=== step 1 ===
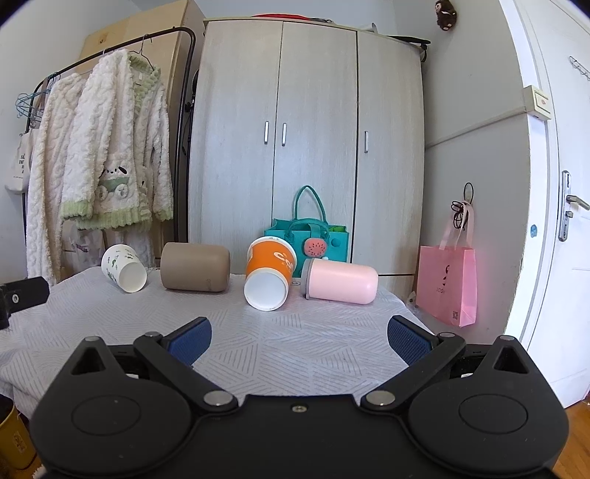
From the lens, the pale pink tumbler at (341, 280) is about 40 cm away.
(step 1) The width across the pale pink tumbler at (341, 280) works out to 6 cm.
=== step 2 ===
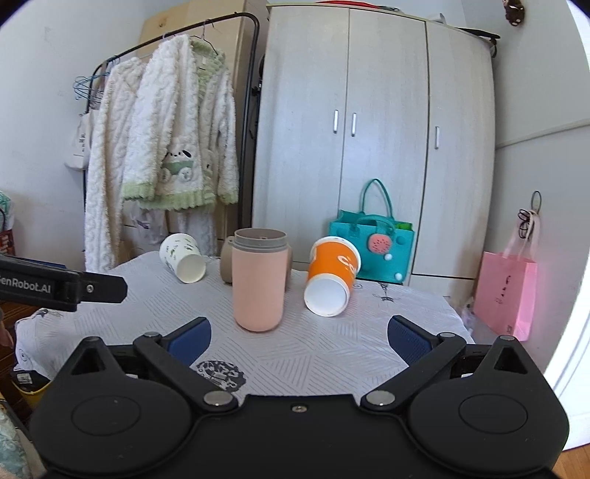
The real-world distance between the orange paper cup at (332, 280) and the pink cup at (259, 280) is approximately 10 cm.
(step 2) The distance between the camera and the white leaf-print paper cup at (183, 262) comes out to 40 cm.
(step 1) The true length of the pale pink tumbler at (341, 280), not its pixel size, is 12 cm.
